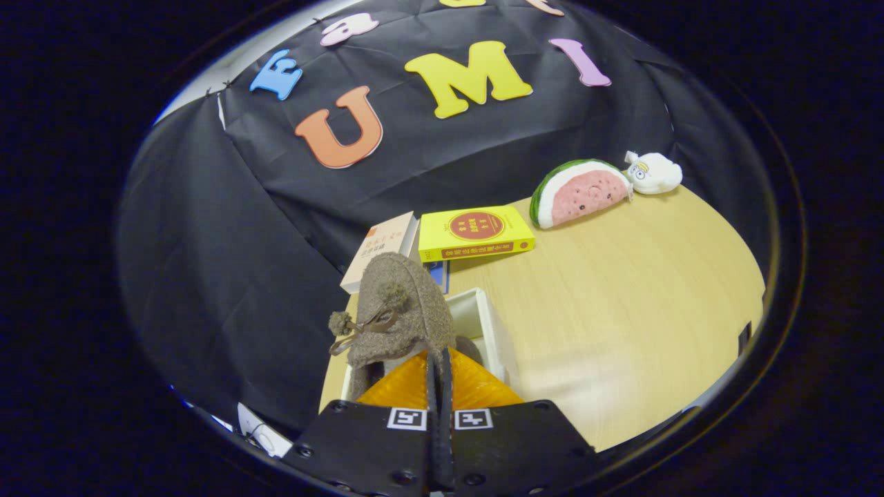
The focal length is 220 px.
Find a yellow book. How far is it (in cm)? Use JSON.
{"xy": [477, 232], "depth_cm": 52.1}
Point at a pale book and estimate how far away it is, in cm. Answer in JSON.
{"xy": [381, 247], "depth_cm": 58.3}
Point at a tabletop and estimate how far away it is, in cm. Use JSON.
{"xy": [621, 318], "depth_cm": 27.6}
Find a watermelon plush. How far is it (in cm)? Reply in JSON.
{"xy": [580, 191], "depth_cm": 45.6}
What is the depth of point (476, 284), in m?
0.49
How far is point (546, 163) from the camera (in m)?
0.70
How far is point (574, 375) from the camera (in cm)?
24.0
